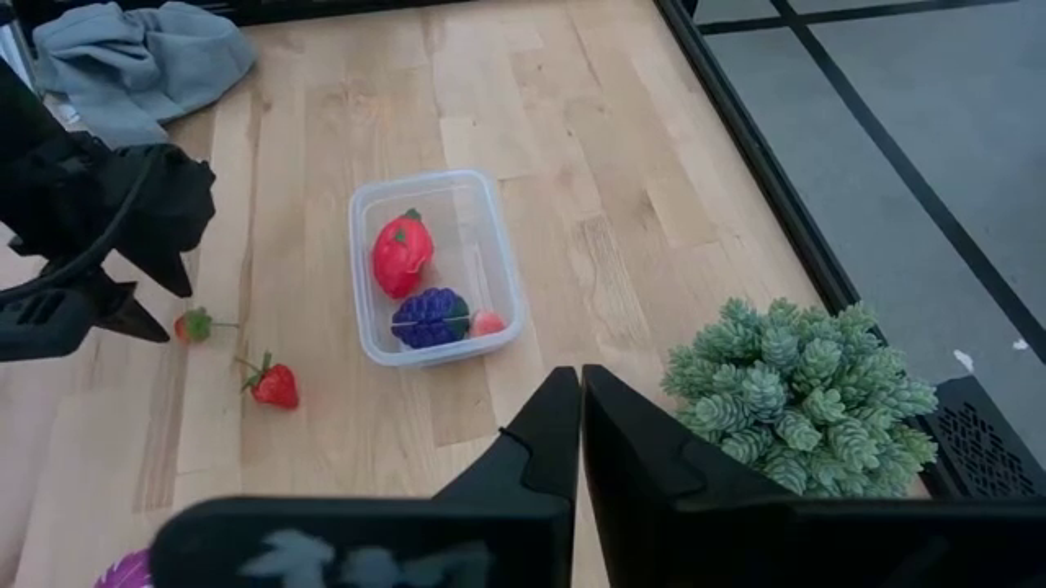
<question>How wide do my fingers need to spread to hold the red fruit at pixel x=401, y=252?</question>
<answer>0.046 m</answer>
